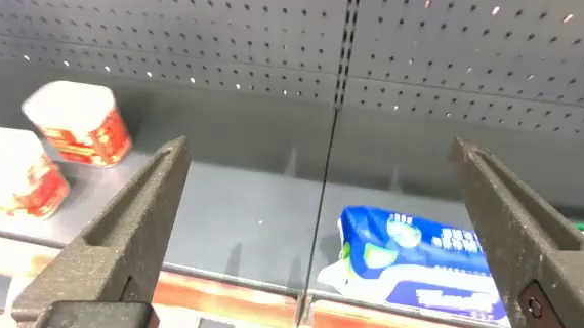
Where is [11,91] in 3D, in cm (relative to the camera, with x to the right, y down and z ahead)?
(-43.4, -11.2, 51.8)

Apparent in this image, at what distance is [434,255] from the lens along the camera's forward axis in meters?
0.236

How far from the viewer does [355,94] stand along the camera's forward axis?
0.494 metres

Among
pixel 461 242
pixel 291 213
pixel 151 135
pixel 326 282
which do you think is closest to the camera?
pixel 461 242

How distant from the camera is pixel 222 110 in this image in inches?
19.74

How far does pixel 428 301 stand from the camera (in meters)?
0.272

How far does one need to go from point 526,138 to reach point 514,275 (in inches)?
19.12

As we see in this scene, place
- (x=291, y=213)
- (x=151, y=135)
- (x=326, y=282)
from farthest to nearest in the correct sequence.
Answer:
(x=151, y=135) > (x=291, y=213) > (x=326, y=282)

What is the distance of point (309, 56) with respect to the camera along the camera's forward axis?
464mm

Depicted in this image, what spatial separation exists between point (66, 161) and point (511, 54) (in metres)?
0.577

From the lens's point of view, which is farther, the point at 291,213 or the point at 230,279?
the point at 291,213

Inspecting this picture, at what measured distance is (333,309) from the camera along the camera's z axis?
305 millimetres

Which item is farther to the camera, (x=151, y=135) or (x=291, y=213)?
(x=151, y=135)

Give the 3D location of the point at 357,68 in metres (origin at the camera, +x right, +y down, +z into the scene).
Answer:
(0.091, -0.133, 0.465)

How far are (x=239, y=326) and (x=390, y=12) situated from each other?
391 mm

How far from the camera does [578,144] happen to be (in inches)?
19.00

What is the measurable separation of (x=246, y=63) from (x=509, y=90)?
0.366 metres

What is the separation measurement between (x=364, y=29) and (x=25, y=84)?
0.528 m

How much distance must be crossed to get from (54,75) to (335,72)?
448mm

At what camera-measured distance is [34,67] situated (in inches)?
21.56

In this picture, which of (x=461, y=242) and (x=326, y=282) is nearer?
(x=461, y=242)

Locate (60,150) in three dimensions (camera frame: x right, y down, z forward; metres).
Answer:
(-0.276, -0.017, 0.402)

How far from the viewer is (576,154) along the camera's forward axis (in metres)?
0.466
